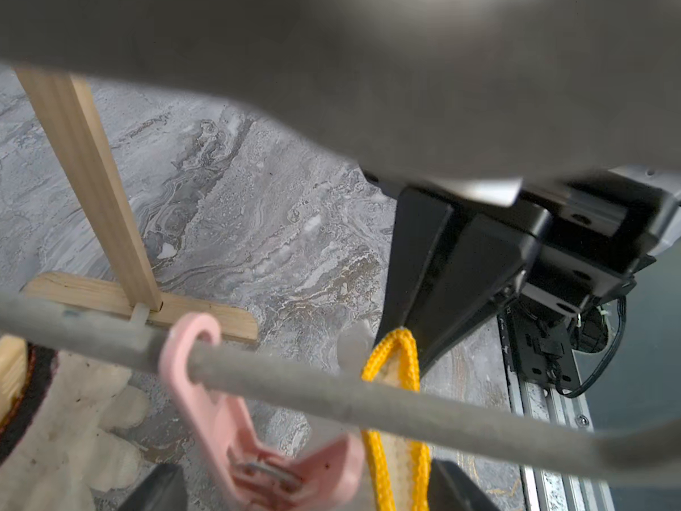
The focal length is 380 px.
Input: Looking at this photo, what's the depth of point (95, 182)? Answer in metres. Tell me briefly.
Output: From the lens, point (95, 182) is about 0.220m away.
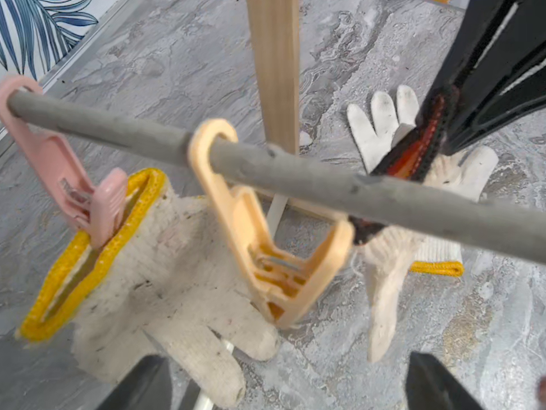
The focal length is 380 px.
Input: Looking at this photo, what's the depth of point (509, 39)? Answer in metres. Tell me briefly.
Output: From the lens, point (509, 39) is about 0.118m away.
